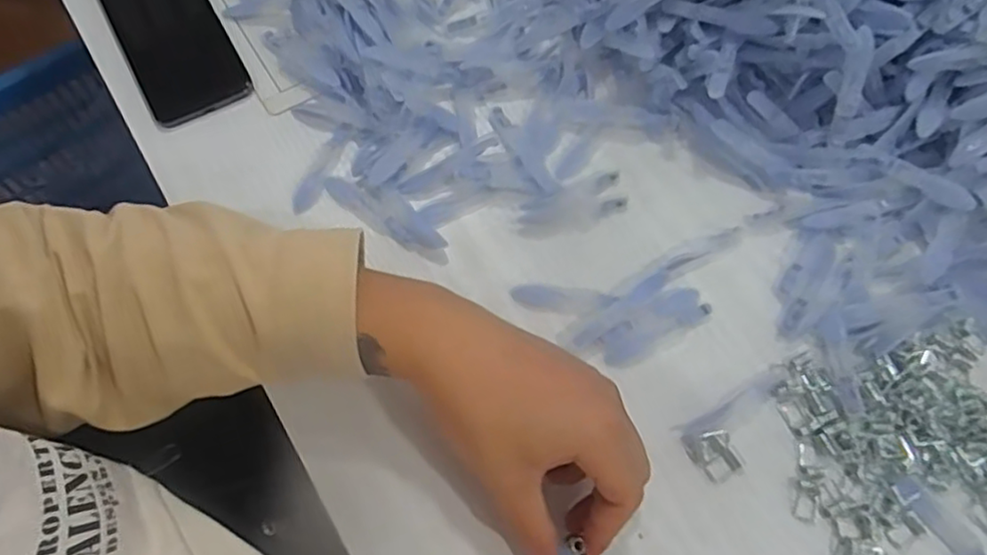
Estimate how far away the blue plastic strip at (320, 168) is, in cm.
47.9
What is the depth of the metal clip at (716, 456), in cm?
40.1
